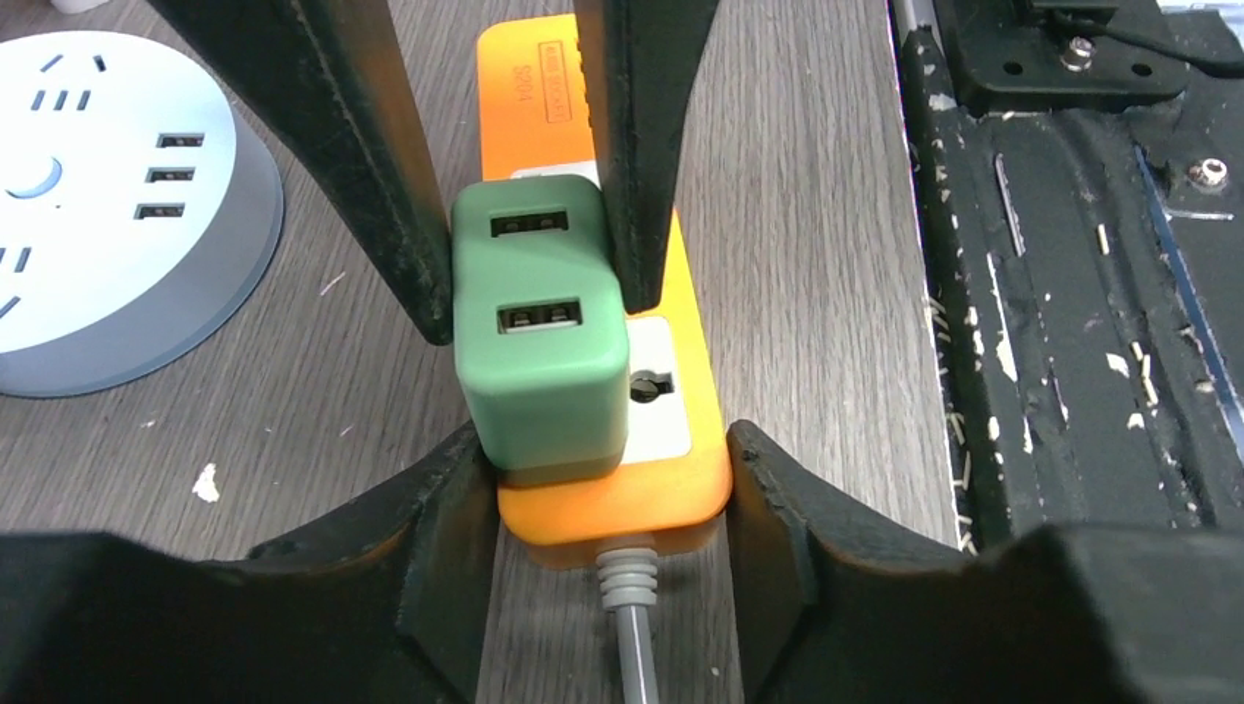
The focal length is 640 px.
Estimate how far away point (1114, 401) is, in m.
0.163
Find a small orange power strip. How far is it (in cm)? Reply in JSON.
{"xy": [659, 499], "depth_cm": 12.0}
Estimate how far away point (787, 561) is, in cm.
6.5
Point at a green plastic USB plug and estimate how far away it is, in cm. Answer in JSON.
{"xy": [542, 345], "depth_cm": 9.0}
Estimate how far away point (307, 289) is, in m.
0.189
